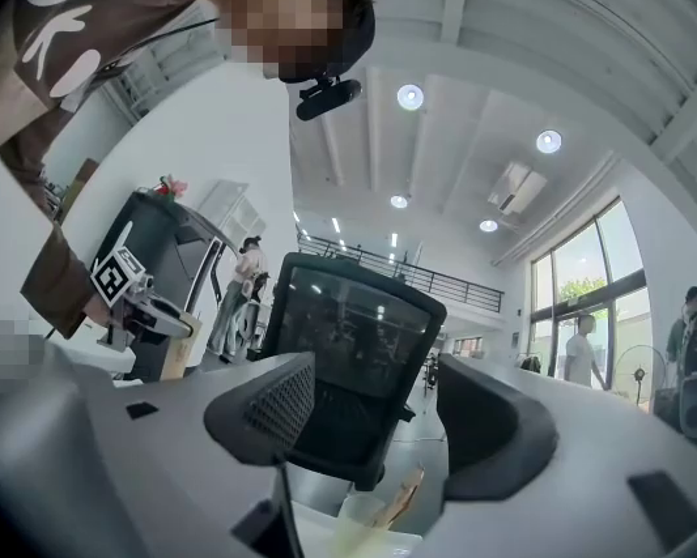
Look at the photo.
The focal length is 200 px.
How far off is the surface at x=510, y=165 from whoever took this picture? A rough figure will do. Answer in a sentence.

Seen from the camera, the surface at x=510, y=165 lies at a depth of 11 ft.

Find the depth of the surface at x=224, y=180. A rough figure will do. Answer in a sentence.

From the viewpoint of this photo, the surface at x=224, y=180 is 7 ft away.

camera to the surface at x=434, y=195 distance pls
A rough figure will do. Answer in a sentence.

The distance from the camera to the surface at x=434, y=195 is 19 ft.

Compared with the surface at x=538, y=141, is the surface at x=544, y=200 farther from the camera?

Yes

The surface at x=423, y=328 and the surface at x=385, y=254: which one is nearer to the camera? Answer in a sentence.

In the comparison between the surface at x=423, y=328 and the surface at x=385, y=254, the closer to the camera is the surface at x=423, y=328.

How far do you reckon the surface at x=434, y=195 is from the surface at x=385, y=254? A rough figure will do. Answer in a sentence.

The distance of the surface at x=434, y=195 from the surface at x=385, y=254 is about 9 ft.

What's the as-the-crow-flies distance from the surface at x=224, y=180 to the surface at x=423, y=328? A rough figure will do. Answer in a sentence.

The surface at x=224, y=180 and the surface at x=423, y=328 are 9 ft apart.

